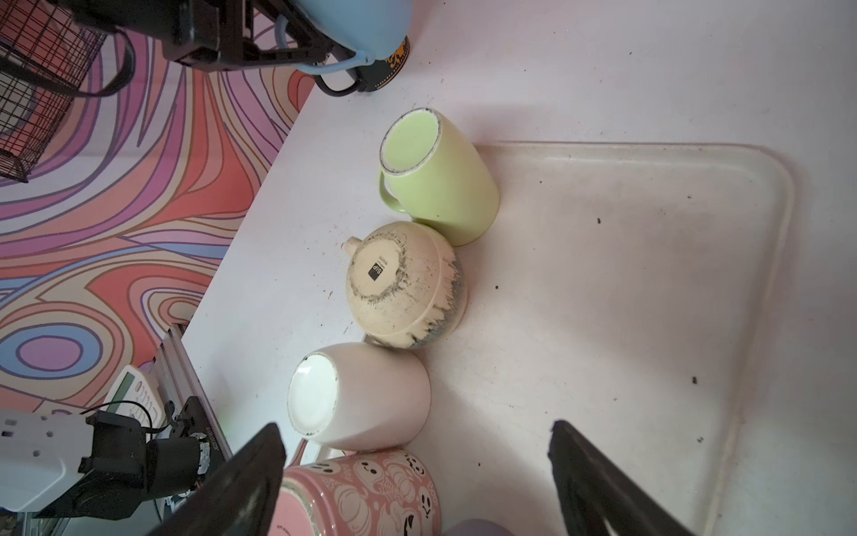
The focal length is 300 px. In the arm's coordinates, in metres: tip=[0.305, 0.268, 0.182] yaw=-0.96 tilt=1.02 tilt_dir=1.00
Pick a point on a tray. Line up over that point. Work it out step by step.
Tray: pixel (650, 278)
Spot straight below the gripper: (525, 425)
Error right in the image ≈ 0.100 m
Error up in the image ≈ 0.087 m
Image right, in the arm's axes = (cos(yaw), sin(yaw)) = (cos(-0.96), sin(-0.96)) = (0.574, -0.819)
Image up, in the arm's axes = (-sin(yaw), cos(yaw)) = (0.819, 0.574)
Move = error right · image right + error up · image up = 0.100 · (0.574, -0.819) + 0.087 · (0.819, 0.574) = (0.129, -0.032) m
New position = tip + move = (0.305, 0.268) + (0.129, -0.032) = (0.434, 0.236) m
Distance to move = √(0.129² + (-0.032)²) = 0.133 m
Lined up before moving (within 0.02 m)? 0.133 ≥ 0.02, so no
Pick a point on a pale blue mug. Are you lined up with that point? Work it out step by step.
Pale blue mug: pixel (357, 23)
Spot straight below the gripper: (525, 425)
Error right in the image ≈ -0.054 m
Error up in the image ≈ 0.279 m
Image right, in the arm's axes = (cos(yaw), sin(yaw)) = (cos(-0.96), sin(-0.96)) = (0.574, -0.819)
Image up, in the arm's axes = (-sin(yaw), cos(yaw)) = (0.819, 0.574)
Move = error right · image right + error up · image up = -0.054 · (0.574, -0.819) + 0.279 · (0.819, 0.574) = (0.198, 0.204) m
New position = tip + move = (0.305, 0.268) + (0.198, 0.204) = (0.503, 0.472) m
Distance to move = √(0.198² + 0.204²) = 0.284 m
Lined up (within 0.02 m)? 0.284 ≥ 0.02, so no
